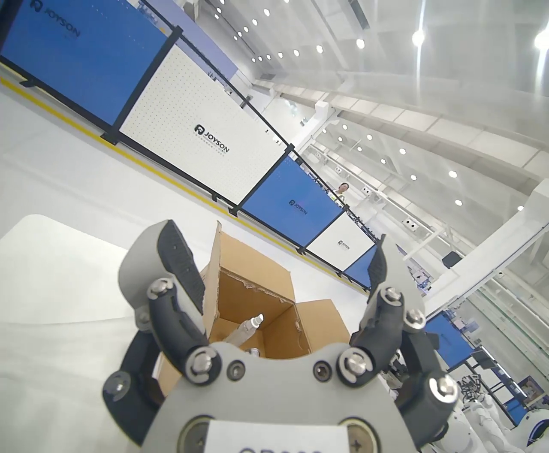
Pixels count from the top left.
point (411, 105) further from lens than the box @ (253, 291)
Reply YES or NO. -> YES
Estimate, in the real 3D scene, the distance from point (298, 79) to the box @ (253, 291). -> 13.85 m
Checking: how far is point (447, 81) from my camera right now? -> 6.99 m
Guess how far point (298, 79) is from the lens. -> 11.40 m
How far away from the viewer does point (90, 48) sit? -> 1.44 m
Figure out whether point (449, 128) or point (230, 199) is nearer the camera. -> point (230, 199)
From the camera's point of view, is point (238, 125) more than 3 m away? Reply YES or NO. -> NO
